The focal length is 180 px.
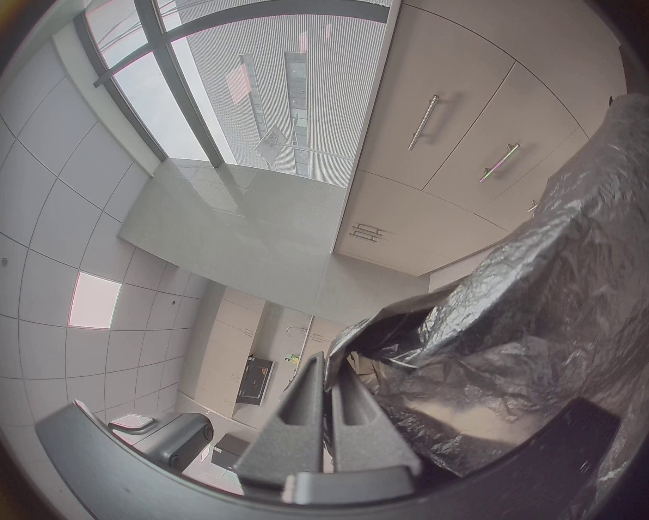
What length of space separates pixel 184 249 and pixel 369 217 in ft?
4.14

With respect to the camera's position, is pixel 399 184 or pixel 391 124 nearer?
pixel 391 124

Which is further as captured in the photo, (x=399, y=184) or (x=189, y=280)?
(x=189, y=280)

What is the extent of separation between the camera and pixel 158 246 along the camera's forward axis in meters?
1.08

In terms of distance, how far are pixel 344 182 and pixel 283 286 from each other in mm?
899

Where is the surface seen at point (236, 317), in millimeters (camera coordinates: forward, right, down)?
(2330, -1235, 802)

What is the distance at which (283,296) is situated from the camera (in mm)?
1120

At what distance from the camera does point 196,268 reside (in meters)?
1.08

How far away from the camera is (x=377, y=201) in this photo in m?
0.65

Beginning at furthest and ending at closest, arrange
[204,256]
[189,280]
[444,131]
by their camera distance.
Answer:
[189,280] > [204,256] > [444,131]

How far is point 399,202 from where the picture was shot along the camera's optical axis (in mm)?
614

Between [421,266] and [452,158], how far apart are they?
2.675 feet

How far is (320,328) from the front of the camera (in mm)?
2327

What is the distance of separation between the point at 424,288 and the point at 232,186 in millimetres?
1696

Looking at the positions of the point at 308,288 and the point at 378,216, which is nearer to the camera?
the point at 378,216

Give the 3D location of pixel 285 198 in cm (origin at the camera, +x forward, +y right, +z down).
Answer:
(132.4, -30.0, -46.9)

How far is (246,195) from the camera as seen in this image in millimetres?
1291

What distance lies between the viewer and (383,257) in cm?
112.3

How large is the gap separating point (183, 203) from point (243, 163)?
611 mm

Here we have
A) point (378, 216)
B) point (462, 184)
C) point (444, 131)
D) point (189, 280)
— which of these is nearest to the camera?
point (444, 131)

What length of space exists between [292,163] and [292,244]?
634 millimetres

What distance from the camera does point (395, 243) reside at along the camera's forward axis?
915 mm

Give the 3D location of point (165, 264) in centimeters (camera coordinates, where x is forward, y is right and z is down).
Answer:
(164.6, -180.5, 5.4)
